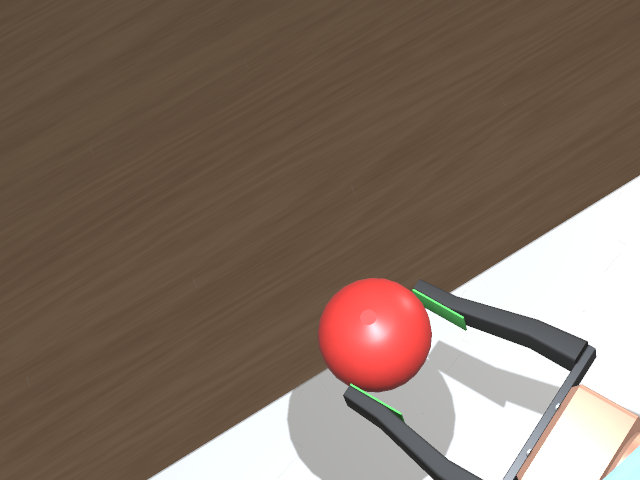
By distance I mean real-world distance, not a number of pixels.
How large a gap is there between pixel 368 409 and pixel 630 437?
0.16 metres

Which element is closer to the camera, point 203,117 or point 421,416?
point 421,416

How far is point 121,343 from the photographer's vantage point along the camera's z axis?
2.61 m

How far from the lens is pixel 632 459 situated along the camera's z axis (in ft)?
3.90

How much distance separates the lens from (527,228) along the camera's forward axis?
2694 mm

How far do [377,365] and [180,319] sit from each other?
49.76 inches

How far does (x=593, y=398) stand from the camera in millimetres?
1363

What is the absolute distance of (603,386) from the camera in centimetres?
168.9

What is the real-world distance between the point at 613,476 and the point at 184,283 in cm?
150.2

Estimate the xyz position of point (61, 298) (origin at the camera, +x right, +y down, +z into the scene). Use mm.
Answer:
(-308, 70, 2637)

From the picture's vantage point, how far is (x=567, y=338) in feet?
4.52

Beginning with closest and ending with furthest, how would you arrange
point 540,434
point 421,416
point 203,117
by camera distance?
point 540,434 < point 421,416 < point 203,117

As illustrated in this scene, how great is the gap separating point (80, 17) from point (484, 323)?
155.3 centimetres

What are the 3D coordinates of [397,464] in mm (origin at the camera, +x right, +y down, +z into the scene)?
(58, 168, 1653)

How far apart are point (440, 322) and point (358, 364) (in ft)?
1.14

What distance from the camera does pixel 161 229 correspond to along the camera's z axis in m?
2.69

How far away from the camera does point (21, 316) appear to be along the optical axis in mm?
2624

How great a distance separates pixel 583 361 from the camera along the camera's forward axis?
4.521 ft

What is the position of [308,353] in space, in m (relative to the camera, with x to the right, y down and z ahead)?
(-0.014, 0.133, 2.601)

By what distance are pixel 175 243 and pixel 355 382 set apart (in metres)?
1.31

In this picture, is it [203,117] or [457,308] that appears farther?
[203,117]

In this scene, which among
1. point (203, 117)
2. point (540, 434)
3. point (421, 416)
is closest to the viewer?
point (540, 434)
